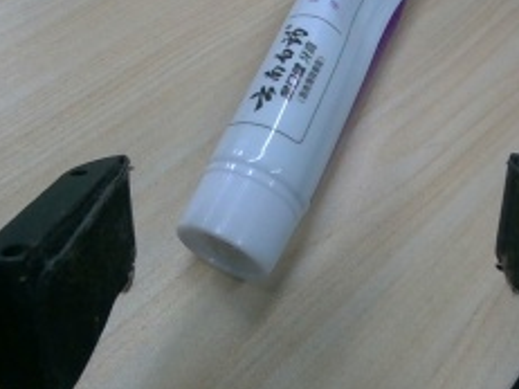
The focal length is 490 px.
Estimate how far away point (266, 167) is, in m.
0.122
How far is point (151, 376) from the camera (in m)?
0.120
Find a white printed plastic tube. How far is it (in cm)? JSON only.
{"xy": [250, 201], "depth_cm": 11.8}
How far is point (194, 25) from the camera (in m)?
0.185
